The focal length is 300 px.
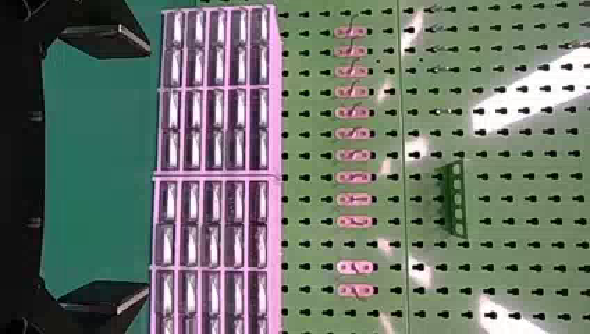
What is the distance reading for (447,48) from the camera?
69.6 centimetres

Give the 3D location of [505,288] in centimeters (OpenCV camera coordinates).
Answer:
(44.9, 25.6, 63.8)

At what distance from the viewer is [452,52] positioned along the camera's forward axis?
70.8 centimetres

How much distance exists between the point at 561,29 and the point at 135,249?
3.298ft

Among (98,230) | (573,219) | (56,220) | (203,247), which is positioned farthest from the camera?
(573,219)

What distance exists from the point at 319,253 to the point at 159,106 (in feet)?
1.478

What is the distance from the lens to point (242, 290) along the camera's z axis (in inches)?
20.66

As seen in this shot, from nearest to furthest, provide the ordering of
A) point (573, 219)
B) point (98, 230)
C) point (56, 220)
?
point (56, 220), point (98, 230), point (573, 219)

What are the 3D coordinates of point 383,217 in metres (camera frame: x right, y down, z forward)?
(0.194, 0.107, 0.670)

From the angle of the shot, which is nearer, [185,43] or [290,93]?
[185,43]

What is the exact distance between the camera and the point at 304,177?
716 mm

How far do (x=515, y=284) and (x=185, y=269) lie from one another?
2.229 ft

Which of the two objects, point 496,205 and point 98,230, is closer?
point 98,230

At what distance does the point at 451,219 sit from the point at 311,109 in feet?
1.294

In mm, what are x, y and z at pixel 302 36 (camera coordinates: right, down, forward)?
(15, -320, 721)

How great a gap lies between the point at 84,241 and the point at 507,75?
0.872m

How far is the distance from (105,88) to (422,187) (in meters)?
0.628

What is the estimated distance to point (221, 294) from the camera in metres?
0.527

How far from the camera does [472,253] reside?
650mm

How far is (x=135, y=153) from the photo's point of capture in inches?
19.86

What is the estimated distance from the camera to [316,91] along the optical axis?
707 millimetres

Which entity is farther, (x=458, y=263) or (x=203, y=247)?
(x=458, y=263)

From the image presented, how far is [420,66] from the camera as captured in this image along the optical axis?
2.284ft
